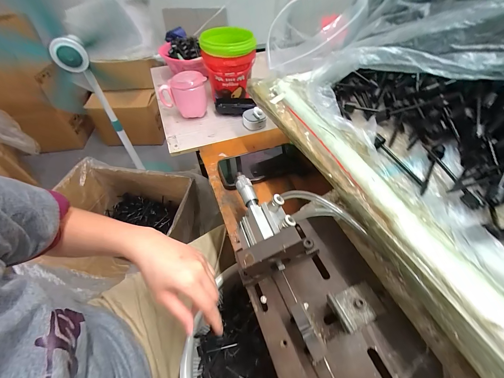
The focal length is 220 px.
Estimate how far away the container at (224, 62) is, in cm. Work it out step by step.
Opposite edges: (227, 26), (227, 98)
Actual size ≈ 18.8 cm
Apparent size = 98 − 26 = 72 px
Depth = focal length × actual size / apparent size = 220 × 18.8 / 72 = 57.4 cm
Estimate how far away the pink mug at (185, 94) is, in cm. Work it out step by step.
Opposite edges: (158, 93), (206, 93)
Actual size ≈ 12.1 cm
Apparent size = 206 − 158 = 48 px
Depth = focal length × actual size / apparent size = 220 × 12.1 / 48 = 55.5 cm
